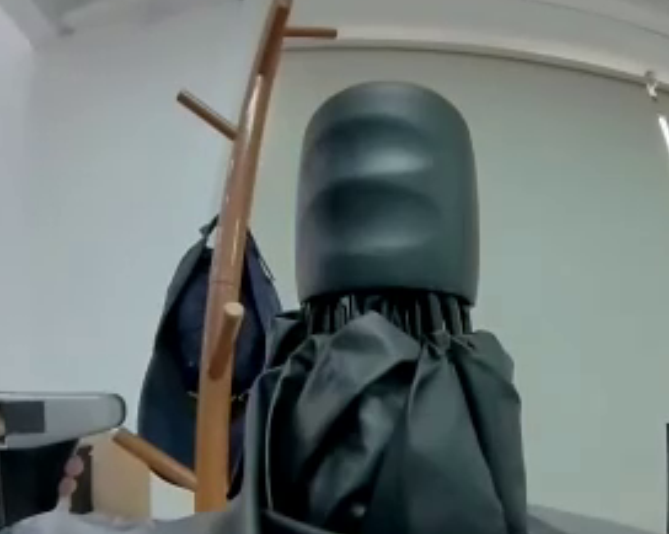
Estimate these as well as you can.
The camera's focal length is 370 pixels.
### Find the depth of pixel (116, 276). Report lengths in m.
1.13

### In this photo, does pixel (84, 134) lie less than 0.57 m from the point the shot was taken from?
No

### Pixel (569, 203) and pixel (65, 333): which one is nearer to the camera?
pixel (65, 333)

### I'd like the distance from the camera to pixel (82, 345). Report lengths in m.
1.07

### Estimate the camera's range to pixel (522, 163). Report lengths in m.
1.34

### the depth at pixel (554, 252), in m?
1.20

